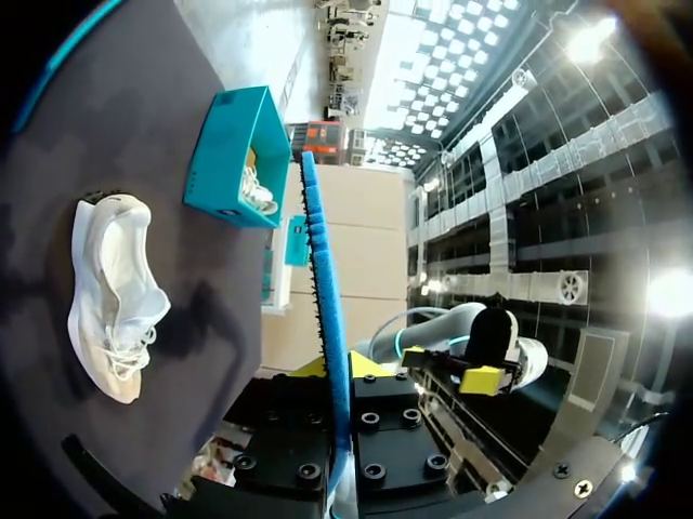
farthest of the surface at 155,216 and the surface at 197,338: surface at 197,338
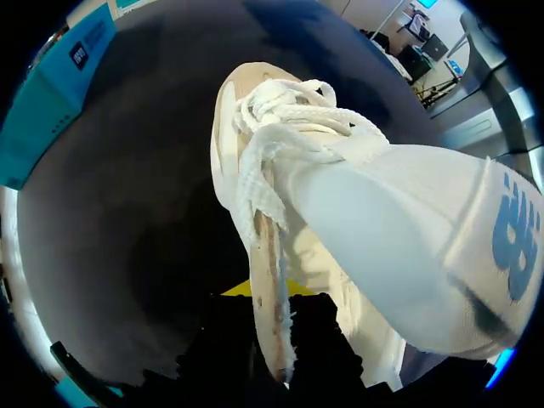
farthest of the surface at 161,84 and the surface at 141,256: surface at 161,84
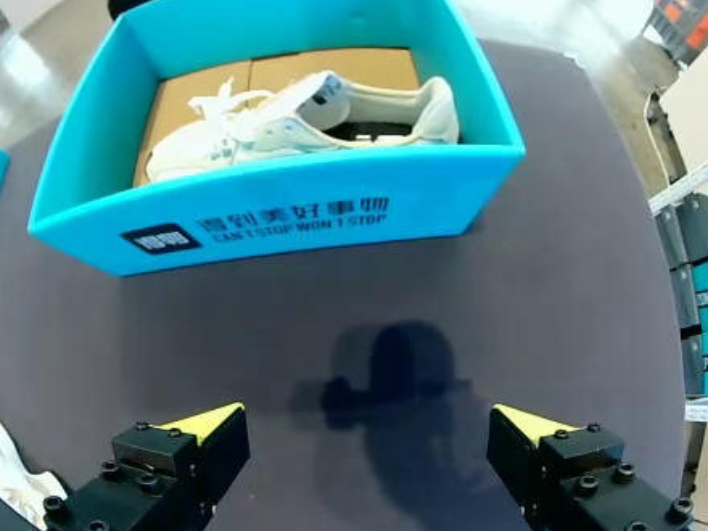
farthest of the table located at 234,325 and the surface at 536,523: table located at 234,325
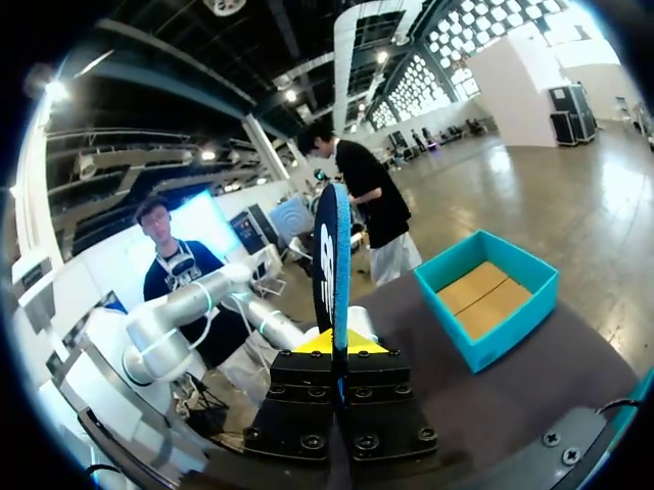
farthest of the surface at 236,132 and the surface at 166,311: surface at 236,132
